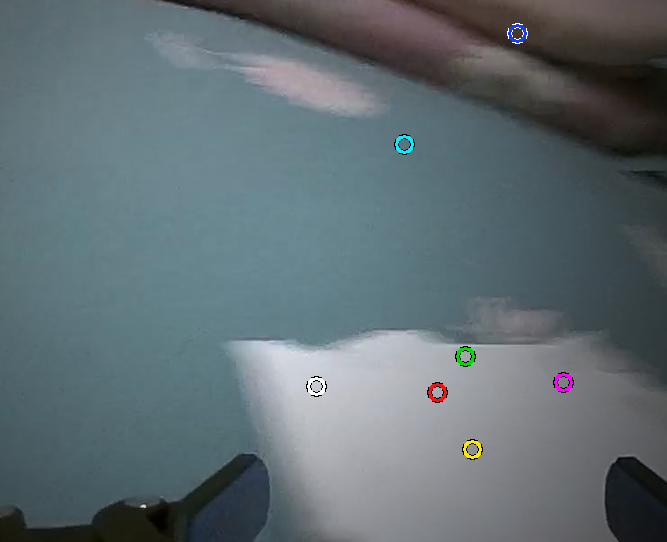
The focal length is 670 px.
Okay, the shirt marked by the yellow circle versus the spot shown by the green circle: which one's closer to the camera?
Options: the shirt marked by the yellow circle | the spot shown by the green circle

the shirt marked by the yellow circle

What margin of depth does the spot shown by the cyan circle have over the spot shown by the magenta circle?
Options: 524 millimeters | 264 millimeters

264 millimeters

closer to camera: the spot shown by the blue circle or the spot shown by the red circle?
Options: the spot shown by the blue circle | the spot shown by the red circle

the spot shown by the red circle

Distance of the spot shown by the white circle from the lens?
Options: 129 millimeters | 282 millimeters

282 millimeters

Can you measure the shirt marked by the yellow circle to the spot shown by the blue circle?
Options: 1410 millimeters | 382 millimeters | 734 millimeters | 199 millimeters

734 millimeters

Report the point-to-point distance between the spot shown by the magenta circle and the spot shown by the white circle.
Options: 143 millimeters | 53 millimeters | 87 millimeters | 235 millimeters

143 millimeters

